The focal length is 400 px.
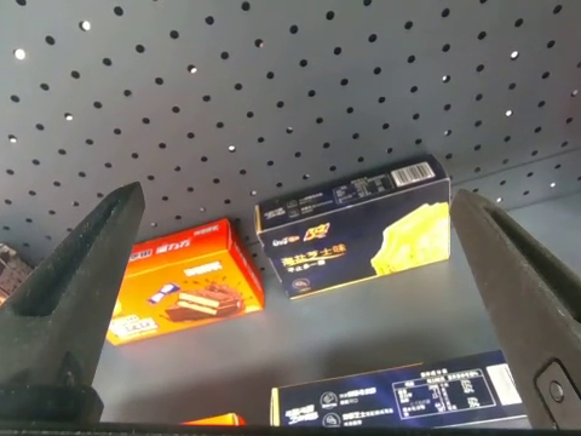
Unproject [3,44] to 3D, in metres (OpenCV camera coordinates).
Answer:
(-0.188, -0.114, 0.244)

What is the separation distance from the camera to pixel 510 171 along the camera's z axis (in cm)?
37.1

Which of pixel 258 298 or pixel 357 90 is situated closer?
pixel 357 90

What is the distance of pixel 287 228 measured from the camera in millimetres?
334

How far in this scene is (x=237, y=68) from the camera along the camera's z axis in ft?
0.912

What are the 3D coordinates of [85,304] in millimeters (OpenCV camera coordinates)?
(-45, 19, 83)

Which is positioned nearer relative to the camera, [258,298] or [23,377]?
[23,377]

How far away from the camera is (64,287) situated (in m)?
0.082

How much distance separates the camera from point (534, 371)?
0.088m

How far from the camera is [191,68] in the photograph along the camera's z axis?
0.277m

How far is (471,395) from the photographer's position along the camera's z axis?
0.679 ft

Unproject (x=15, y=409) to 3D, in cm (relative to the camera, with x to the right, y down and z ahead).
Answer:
(-4.4, 3.1, 5.9)

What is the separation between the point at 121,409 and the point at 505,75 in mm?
442

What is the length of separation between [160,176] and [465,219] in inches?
10.75

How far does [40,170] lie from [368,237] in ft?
0.927

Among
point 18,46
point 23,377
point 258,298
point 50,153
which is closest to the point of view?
point 23,377

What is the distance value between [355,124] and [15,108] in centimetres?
25.7

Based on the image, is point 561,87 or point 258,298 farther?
point 258,298

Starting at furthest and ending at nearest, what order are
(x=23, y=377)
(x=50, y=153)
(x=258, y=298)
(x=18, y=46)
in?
(x=258, y=298) → (x=50, y=153) → (x=18, y=46) → (x=23, y=377)

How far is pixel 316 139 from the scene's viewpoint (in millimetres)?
328

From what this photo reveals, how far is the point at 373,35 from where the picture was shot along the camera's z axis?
277 mm

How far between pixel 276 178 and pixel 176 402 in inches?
8.99

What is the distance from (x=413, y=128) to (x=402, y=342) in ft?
0.595
